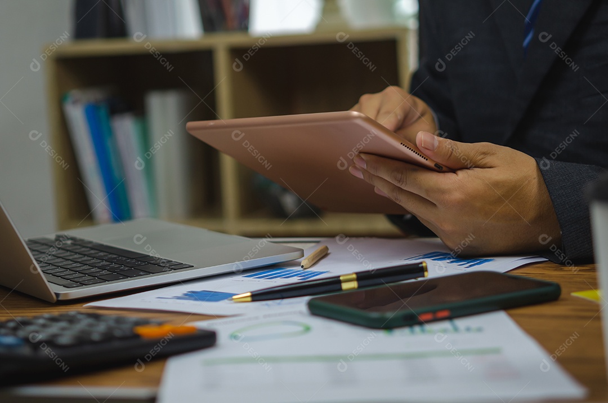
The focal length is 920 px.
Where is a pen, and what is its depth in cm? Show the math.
Location: (338, 283)
Endpoints: (232, 300), (425, 269)
Size in pixels = √((425 - 232)² + (300 - 269)²) = 195 px
True size ≈ 12.0 cm
Distance from the camera = focal length · true size / size in pixels = 920 · 12.0 / 195 = 56.6 cm
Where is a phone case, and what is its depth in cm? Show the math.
Location: (432, 310)
Endpoints: (313, 313), (560, 293)
Size in pixels = √((560 - 313)² + (313 - 293)²) = 248 px
True size ≈ 13.5 cm
Distance from the camera = focal length · true size / size in pixels = 920 · 13.5 / 248 = 50.1 cm
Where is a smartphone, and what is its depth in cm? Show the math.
Location: (434, 299)
Endpoints: (310, 310), (558, 286)
Size in pixels = √((558 - 310)² + (310 - 286)²) = 249 px
True size ≈ 14.1 cm
Distance from the camera = focal length · true size / size in pixels = 920 · 14.1 / 249 = 52.1 cm
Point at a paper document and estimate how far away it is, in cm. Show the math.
Location: (291, 273)
Endpoints: (98, 306), (542, 258)
Size in pixels = √((542 - 98)² + (306 - 258)²) = 447 px
True size ≈ 31.0 cm
Distance from the camera = focal length · true size / size in pixels = 920 · 31.0 / 447 = 63.8 cm
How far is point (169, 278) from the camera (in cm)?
60.9
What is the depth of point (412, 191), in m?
0.659
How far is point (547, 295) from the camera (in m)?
0.531
